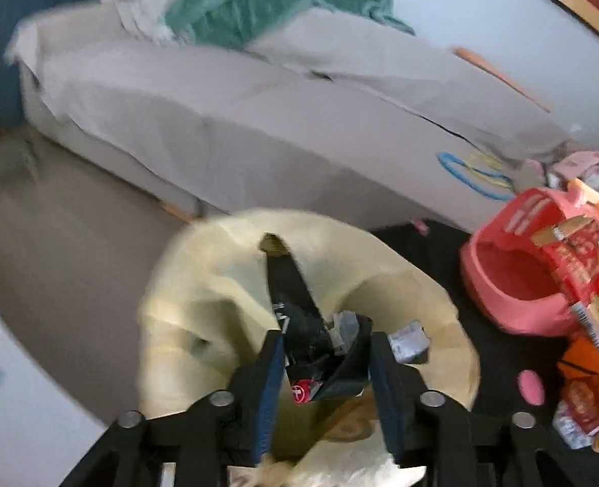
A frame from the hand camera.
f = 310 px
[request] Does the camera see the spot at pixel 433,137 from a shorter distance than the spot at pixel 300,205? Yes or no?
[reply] No
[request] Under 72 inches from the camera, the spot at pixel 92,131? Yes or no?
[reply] Yes
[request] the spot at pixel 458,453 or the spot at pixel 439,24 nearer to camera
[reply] The spot at pixel 458,453
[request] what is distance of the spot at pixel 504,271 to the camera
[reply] Roughly 13.8 inches
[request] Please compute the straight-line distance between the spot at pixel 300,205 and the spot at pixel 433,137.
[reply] Roughly 19.3 inches
